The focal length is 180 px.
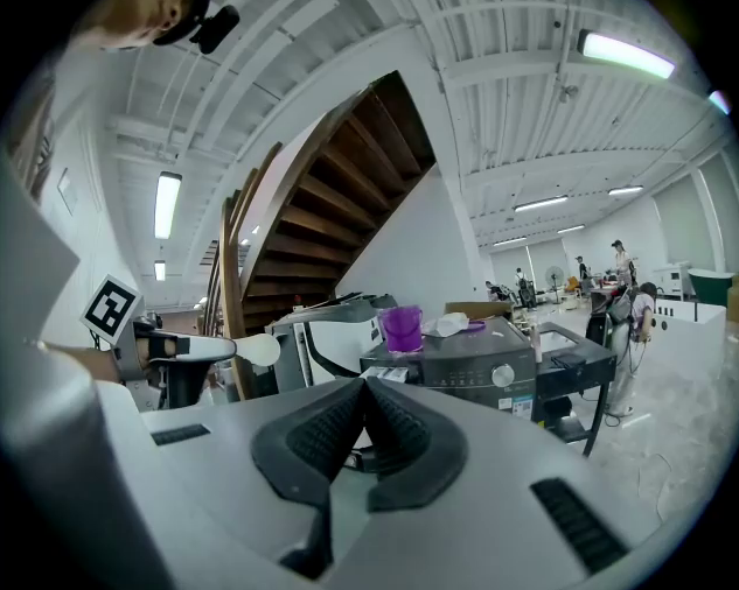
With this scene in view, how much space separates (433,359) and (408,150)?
1832mm

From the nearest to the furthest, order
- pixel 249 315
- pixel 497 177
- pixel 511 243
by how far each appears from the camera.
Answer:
pixel 249 315 < pixel 497 177 < pixel 511 243

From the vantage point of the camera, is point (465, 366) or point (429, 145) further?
point (429, 145)

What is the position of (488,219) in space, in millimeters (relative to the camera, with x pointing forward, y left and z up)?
(3458, -2787, 1759)

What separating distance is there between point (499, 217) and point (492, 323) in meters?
4.013

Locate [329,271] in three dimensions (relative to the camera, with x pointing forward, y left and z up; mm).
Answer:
(2272, 524, 316)

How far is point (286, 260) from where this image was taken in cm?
169.8

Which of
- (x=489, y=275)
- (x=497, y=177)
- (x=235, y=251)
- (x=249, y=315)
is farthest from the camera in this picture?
(x=489, y=275)

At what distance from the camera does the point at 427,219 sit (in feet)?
6.036

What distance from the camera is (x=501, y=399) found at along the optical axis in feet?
1.331

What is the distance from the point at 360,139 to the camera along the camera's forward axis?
3.481 ft

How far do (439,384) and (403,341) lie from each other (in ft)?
0.657

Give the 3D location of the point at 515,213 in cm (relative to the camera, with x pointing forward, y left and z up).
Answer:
(312.4, -335.3, 185.8)

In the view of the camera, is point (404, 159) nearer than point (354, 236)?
Yes

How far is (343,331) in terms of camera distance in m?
0.902

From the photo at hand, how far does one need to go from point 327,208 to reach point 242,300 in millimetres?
1177

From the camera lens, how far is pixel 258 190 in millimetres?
1251

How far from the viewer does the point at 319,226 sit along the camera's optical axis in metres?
1.531

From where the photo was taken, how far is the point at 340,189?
144.5 cm

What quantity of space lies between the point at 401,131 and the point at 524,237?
4532mm

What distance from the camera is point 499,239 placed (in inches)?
150.96

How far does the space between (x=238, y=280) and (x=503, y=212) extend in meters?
4.970

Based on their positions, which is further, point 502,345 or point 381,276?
point 381,276
